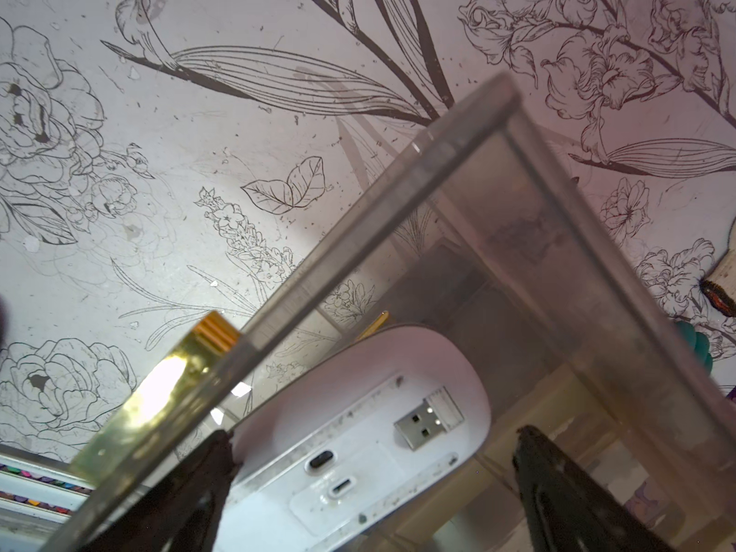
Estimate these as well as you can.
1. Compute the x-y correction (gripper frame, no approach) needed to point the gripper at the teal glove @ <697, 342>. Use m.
Move the gripper 0.358m to the right and 0.131m down.
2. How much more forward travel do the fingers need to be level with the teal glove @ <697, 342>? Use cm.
Looks like 21.4cm.
